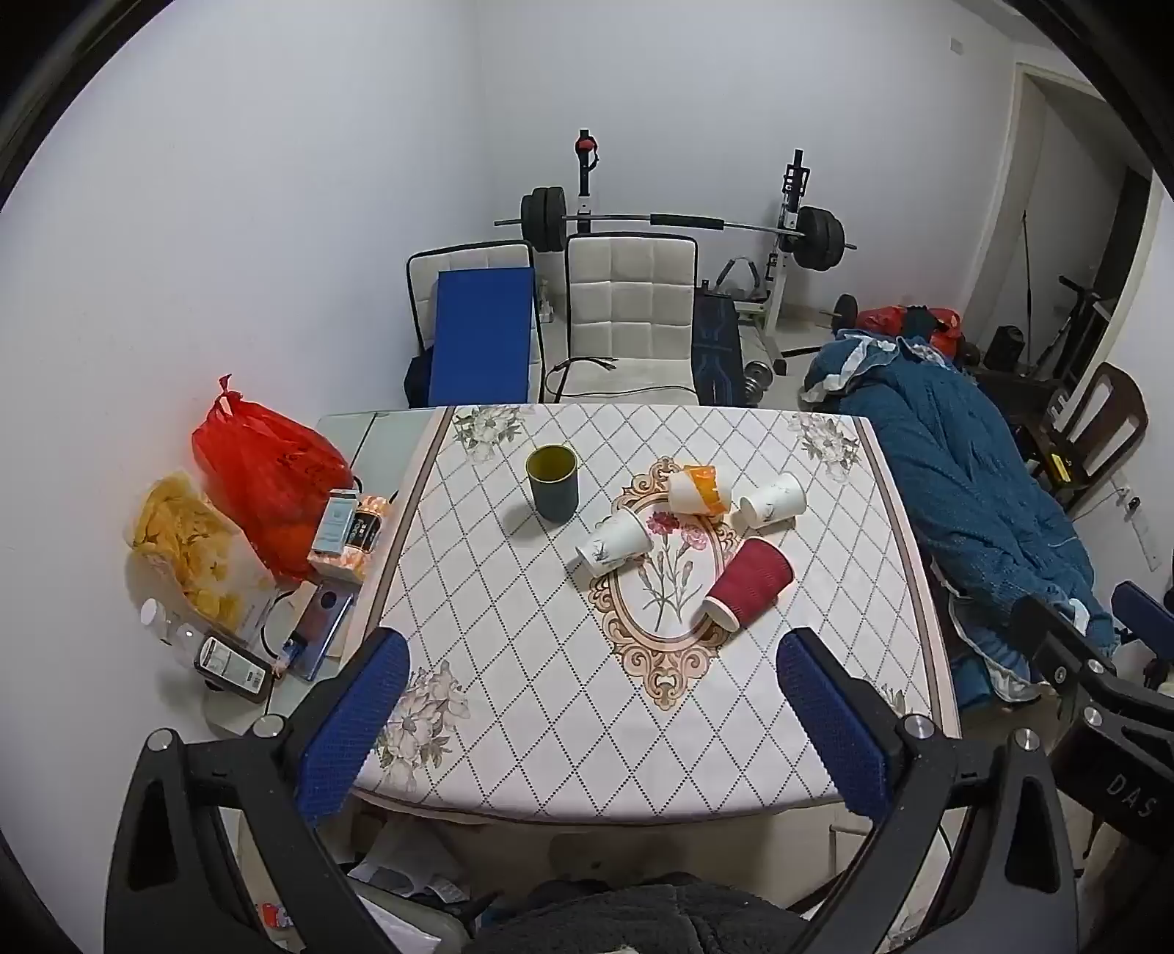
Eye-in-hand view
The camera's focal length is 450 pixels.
Which is the shorter object by length in real life, the white diamond-pattern cloth seen at [523, 720] or the white paper cup seen at [621, 538]?
1. the white paper cup
2. the white diamond-pattern cloth
Answer: 1
Direction in the image for moving the white diamond-pattern cloth seen at [523, 720] to the small white cup seen at [682, 492]? Choose up or down.
1. down
2. up
Answer: 2
Which way in the image, up or down, should the robot move the white diamond-pattern cloth seen at [523, 720] to put it at the white paper cup seen at [621, 538]?
1. up
2. down
Answer: 1
